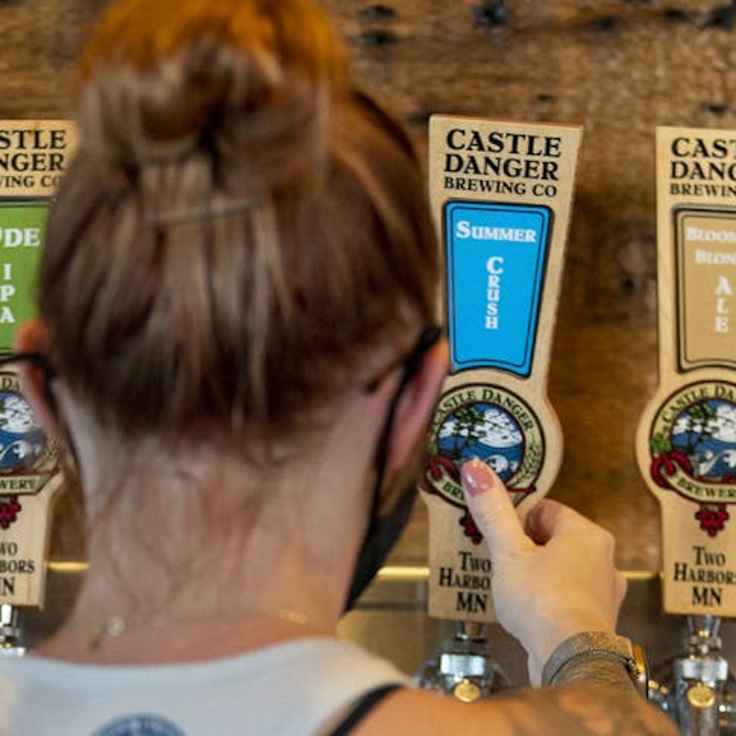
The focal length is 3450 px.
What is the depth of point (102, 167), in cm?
121.9
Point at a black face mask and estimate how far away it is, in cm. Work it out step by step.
Pixel: (408, 498)
Edges: (348, 610), (428, 322)
Span in the image = sqrt((428 - 348)^2 + (610 - 322)^2) = 299 px
Real span: about 11.5 cm
Depth = focal length * real span / span in the image = 3450 * 11.5 / 299 = 132.7 cm
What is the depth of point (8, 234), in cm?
180.1
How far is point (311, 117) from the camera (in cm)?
120.6
